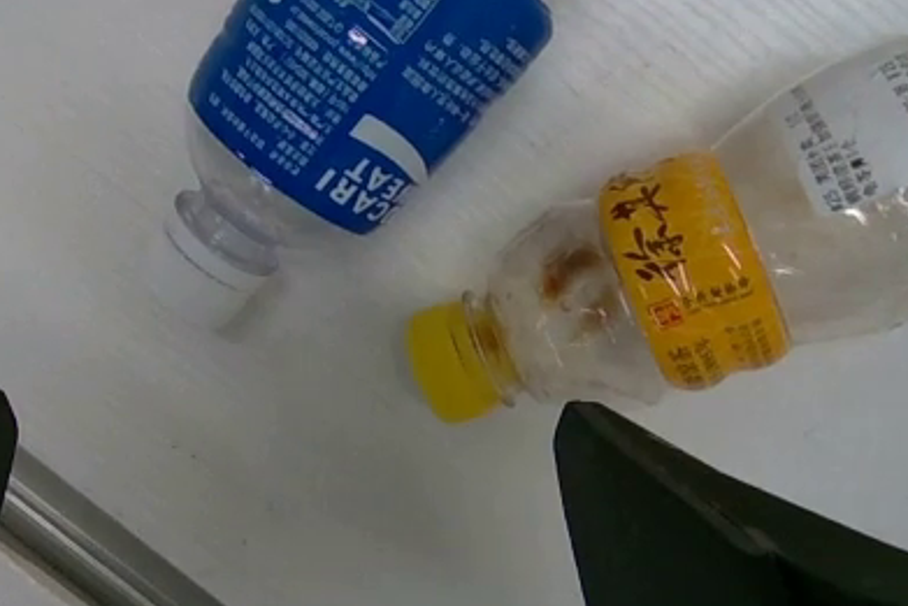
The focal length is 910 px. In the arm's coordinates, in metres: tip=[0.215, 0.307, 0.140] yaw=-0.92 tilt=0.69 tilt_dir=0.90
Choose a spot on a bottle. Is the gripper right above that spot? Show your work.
Bottle: at (890, 189)
Where the gripper would land: (386, 285)
Offset right in the image: about 0.110 m
Offset up in the image: about 0.036 m
Image right, in the arm's axes = (cos(yaw), sin(yaw)) = (cos(-0.92), sin(-0.92)) = (0.606, -0.796)
Image up, in the arm's axes = (-sin(yaw), cos(yaw)) = (0.796, 0.606)
Move = offset right * image right + offset up * image up = 0.110 * (0.606, -0.796) + 0.036 * (0.796, 0.606) = (0.095, -0.066) m
Goal = tip + move = (0.215, 0.307) + (0.095, -0.066) = (0.310, 0.241) m
Length of the move = sqrt(0.095^2 + (-0.066)^2) = 0.116 m
Lined up (within 0.02 m)? 0.116 >= 0.02, so no
